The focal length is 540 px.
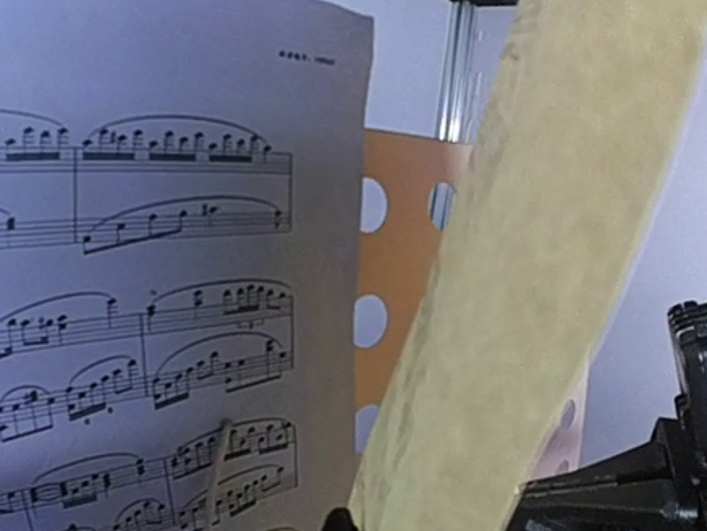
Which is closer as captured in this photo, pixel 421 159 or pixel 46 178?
pixel 46 178

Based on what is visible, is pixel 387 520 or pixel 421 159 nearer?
pixel 387 520

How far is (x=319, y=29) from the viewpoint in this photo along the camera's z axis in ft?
0.538

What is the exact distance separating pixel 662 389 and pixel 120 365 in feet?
2.246

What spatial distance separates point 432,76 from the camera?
794mm

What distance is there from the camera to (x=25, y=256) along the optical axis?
11.2cm

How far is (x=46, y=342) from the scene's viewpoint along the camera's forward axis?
0.390ft

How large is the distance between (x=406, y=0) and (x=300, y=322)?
0.691 metres

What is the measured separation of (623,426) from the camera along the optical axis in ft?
2.169

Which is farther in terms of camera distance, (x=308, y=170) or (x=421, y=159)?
(x=421, y=159)

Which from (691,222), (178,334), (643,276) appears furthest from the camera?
(643,276)

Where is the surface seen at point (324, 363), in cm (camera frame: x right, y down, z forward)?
(-1.0, 3.4, 18.9)

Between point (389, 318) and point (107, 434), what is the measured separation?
0.121 meters

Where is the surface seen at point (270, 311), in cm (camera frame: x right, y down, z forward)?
(-2.6, 1.5, 17.0)

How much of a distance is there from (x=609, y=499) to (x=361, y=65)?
0.634 feet

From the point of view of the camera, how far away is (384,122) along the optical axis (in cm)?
74.2

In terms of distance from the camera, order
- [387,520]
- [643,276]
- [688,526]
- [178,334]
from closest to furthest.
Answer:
[387,520], [178,334], [688,526], [643,276]

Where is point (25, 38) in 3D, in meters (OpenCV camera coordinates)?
(-0.074, -0.051, 0.100)

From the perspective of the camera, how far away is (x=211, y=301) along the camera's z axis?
0.154 metres

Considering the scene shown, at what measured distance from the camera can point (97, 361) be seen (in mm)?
130

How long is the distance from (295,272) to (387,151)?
6.7 centimetres

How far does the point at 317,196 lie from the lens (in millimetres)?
177
